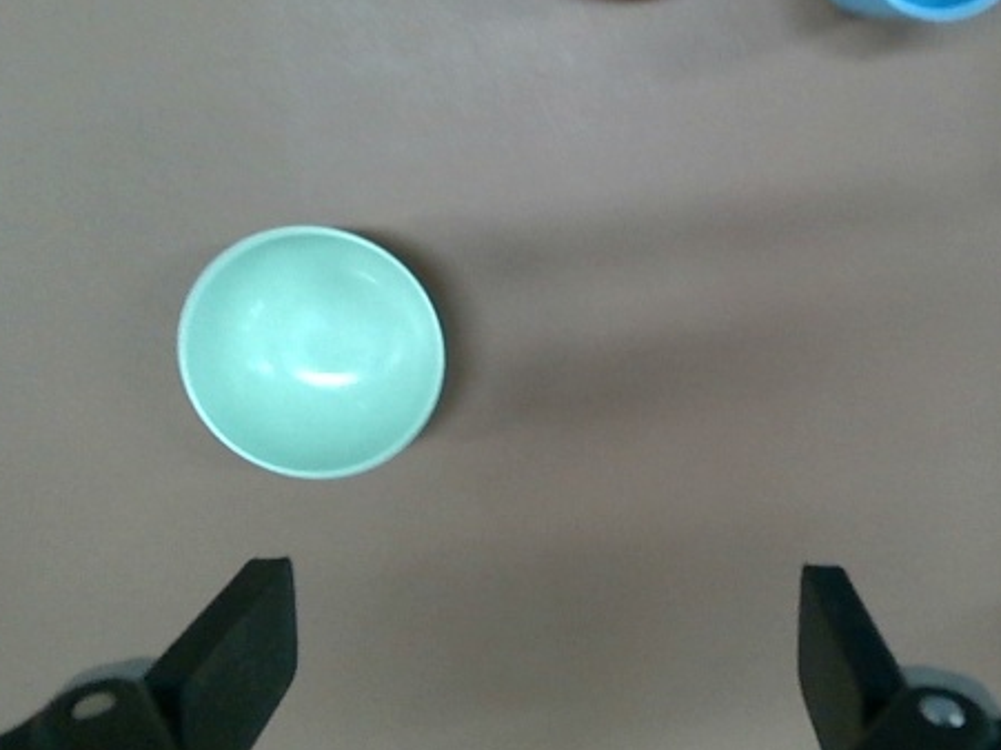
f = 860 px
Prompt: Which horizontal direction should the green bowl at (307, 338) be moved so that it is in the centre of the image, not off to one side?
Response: right

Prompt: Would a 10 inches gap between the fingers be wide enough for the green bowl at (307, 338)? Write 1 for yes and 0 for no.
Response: 1

